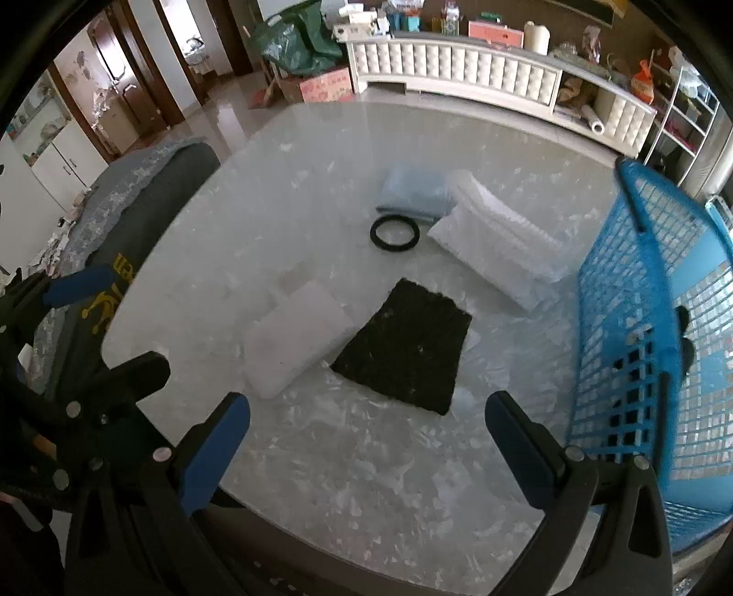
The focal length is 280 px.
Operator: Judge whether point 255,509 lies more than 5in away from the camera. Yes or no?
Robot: Yes
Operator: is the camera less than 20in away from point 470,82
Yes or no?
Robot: No
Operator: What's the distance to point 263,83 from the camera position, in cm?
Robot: Maybe 169.4cm.
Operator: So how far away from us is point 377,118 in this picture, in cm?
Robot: 36.3cm or so.
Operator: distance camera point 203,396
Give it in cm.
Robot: 21.3cm from the camera.
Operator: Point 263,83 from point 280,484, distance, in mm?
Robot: Straight line: 2732mm.
